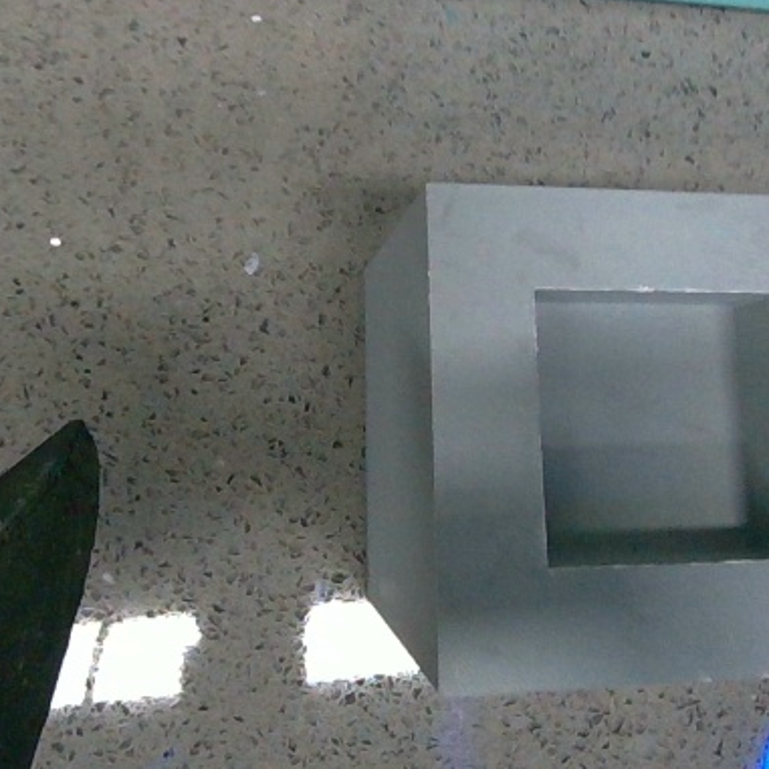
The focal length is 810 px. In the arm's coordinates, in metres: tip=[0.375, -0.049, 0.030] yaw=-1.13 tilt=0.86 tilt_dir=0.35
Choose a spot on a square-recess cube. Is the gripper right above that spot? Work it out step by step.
Square-recess cube: pixel (588, 356)
Going straight down, the gripper lands at: (330, 509)
Error right in the picture: about 0.044 m
Error up in the picture: about 0.027 m
Picture right, in the arm's axes = (cos(yaw), sin(yaw)) = (cos(-1.13), sin(-1.13)) = (0.427, -0.904)
Picture up, in the arm's axes = (-sin(yaw), cos(yaw)) = (0.904, 0.427)
Move = error right * picture right + error up * picture up = 0.044 * (0.427, -0.904) + 0.027 * (0.904, 0.427) = (0.043, -0.028) m
Target = tip + move = (0.375, -0.049) + (0.043, -0.028) = (0.418, -0.077) m
Length of the move = sqrt(0.043^2 + (-0.028)^2) = 0.051 m
Lined up (within 0.02 m)? 0.051 >= 0.02, so no
